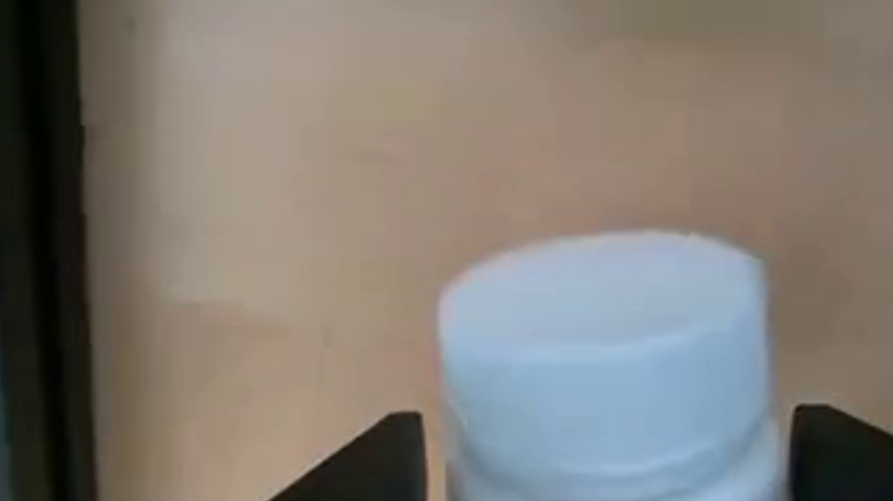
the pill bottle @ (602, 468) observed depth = 9.2 cm
